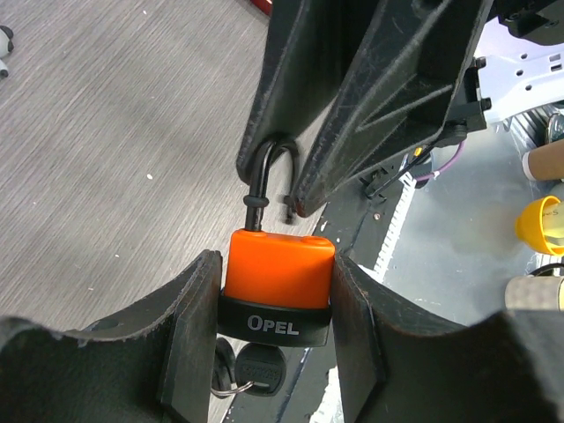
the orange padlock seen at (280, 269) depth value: 13.0 centimeters
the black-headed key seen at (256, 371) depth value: 13.2 centimeters
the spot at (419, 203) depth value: 53.5 centimeters
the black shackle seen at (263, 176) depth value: 13.7 centimeters
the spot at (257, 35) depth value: 42.2 centimeters
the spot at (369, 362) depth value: 7.7 centimeters
